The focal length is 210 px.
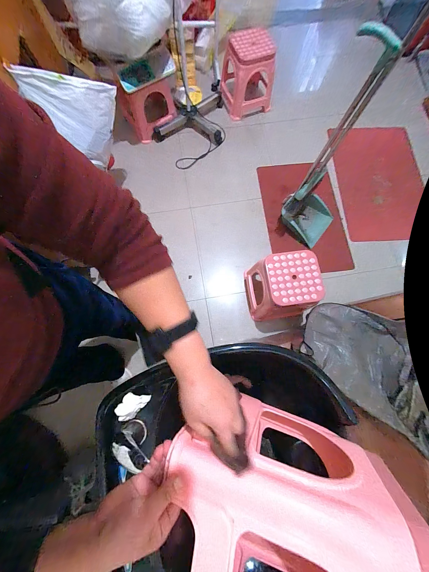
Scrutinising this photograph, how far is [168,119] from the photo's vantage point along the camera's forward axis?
146.0 cm

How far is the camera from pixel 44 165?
197 millimetres

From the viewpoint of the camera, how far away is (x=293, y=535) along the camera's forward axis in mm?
252

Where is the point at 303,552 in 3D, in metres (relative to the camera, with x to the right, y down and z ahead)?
(0.101, 0.302, 0.243)

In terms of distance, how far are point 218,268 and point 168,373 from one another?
947mm

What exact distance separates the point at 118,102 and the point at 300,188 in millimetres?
1271

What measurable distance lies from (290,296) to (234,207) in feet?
2.694

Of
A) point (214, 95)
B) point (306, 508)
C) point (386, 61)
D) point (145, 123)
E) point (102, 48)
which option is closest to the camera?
point (306, 508)

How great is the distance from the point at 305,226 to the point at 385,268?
0.541m

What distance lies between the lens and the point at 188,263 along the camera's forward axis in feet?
4.390

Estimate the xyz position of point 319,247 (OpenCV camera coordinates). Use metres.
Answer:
(0.709, -0.258, 1.443)

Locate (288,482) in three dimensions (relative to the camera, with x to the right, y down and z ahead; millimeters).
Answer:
(98, 262, 285)

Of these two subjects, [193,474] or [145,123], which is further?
[145,123]

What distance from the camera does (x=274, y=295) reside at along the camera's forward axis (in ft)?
3.157

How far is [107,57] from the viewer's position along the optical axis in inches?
42.41

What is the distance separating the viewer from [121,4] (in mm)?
806

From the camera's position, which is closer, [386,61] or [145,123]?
[386,61]

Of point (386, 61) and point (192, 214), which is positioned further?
point (192, 214)

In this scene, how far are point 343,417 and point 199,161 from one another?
1.674 metres

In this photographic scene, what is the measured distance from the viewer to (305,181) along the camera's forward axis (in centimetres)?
115.2

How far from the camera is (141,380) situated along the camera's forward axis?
1.459 feet

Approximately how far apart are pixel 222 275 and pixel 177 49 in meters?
1.372

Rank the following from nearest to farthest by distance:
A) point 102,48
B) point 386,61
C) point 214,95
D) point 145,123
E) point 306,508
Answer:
point 306,508, point 386,61, point 102,48, point 145,123, point 214,95
